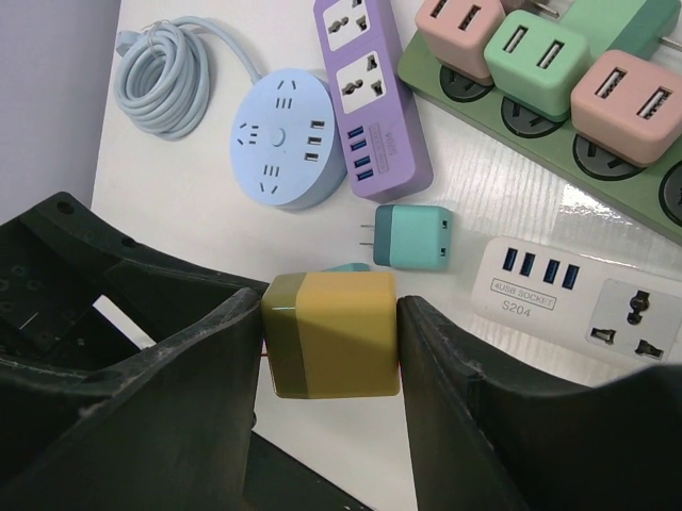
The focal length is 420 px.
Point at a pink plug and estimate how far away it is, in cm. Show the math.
Pixel: (626, 103)
Edges: (608, 149), (652, 63)
Size in pixels = √((652 − 608)² + (149 − 63)²) = 97 px
Physical size ≈ 4.0 cm
Depth = focal length × physical size / size in pixels = 420 × 4.0 / 97 = 17.3 cm
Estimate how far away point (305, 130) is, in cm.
31.4
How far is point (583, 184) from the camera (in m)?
0.223
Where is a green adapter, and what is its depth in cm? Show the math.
Pixel: (412, 234)
Edges: (374, 235), (450, 238)
Size in pixels = √((450 − 374)² + (238 − 235)²) = 76 px
Physical size ≈ 4.9 cm
Depth = focal length × physical size / size in pixels = 420 × 4.9 / 76 = 27.1 cm
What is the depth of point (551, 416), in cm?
4.4
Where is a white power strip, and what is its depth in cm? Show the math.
Pixel: (612, 313)
Edges: (570, 348), (596, 260)
Size in pixels = √((596 − 570)² + (348 − 260)²) = 92 px
Physical size ≈ 4.8 cm
Depth = focal length × physical size / size in pixels = 420 × 4.8 / 92 = 21.9 cm
